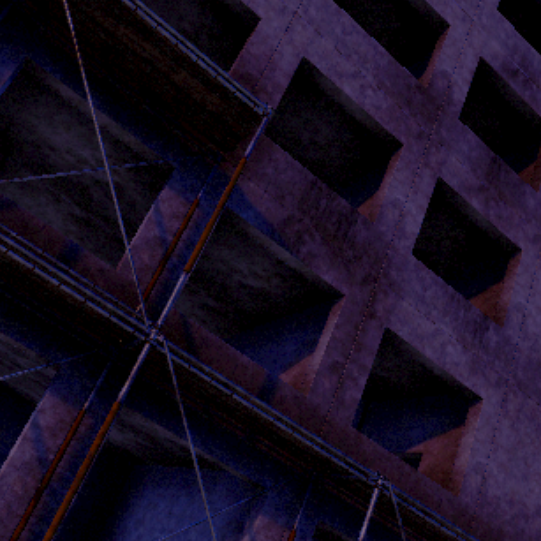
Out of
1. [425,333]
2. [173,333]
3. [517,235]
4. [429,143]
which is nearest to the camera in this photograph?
[173,333]

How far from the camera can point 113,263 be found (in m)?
14.7

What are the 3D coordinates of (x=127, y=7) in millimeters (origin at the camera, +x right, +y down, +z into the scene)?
(-2079, -3660, 8292)

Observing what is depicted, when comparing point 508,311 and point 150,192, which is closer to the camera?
point 150,192

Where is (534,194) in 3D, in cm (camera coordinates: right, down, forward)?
(625, -170, 1551)

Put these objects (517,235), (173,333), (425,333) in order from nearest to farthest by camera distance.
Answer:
(173,333)
(425,333)
(517,235)

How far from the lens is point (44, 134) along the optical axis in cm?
1113

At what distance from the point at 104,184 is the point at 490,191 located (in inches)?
351

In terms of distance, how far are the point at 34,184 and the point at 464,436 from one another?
433 inches

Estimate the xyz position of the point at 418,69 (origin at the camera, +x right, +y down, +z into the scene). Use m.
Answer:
(3.66, -5.10, 16.51)

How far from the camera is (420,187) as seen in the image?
43.3 feet

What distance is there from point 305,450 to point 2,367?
282 inches

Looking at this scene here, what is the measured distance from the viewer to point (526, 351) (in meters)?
13.7

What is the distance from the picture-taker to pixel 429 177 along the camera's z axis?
44.2 feet

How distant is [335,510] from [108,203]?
25.8ft

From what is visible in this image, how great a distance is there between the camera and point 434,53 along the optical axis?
15.1m

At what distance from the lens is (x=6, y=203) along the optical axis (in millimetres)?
7956

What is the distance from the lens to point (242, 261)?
12393 millimetres

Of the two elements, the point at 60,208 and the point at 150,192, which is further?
the point at 60,208

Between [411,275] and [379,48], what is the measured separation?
5130 mm

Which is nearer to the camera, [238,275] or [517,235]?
[238,275]

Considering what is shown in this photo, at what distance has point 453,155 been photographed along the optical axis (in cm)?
1413

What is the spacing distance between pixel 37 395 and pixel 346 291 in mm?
7620
